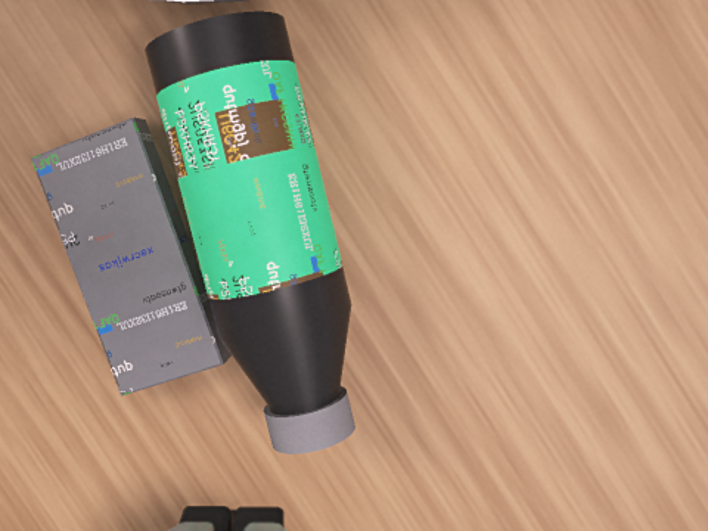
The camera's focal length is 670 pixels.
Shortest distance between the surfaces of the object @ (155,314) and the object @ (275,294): 0.009 meters
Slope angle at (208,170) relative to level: 18 deg
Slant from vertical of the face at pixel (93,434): 90 deg
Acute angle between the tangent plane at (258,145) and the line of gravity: 66 deg
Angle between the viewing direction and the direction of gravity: 9 deg
